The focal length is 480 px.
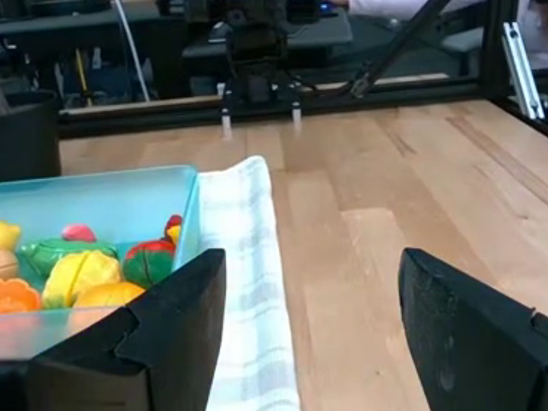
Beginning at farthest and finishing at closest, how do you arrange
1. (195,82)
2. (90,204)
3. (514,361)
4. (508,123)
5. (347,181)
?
(195,82), (508,123), (347,181), (90,204), (514,361)

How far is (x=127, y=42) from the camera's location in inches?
38.63

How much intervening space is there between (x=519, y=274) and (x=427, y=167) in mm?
201

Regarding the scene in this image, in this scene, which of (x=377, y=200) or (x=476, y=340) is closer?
(x=476, y=340)

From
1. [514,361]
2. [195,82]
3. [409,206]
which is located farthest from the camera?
[195,82]

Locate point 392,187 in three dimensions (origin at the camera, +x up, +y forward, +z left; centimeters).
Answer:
(2.0, 50.0, -12.3)

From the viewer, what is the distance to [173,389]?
69 millimetres

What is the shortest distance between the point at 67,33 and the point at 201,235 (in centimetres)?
79.9

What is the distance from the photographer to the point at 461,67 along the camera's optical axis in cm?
78.0

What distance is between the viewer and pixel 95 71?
1.070 metres

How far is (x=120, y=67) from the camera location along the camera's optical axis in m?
1.033

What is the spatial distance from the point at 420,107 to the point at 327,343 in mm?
519

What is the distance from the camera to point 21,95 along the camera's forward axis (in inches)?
23.50

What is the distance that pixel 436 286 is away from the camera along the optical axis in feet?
0.277

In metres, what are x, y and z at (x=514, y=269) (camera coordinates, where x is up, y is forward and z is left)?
(-0.048, 0.361, -0.181)

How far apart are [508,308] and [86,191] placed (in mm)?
396

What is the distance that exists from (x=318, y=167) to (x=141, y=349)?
19.88 inches

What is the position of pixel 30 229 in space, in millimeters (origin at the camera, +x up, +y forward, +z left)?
(-22, 426, 218)

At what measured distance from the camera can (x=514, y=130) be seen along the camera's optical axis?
0.617 m

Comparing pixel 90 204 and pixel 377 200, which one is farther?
pixel 377 200

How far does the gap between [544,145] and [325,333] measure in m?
0.410

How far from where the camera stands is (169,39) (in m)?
0.992

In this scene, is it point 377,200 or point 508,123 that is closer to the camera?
point 377,200
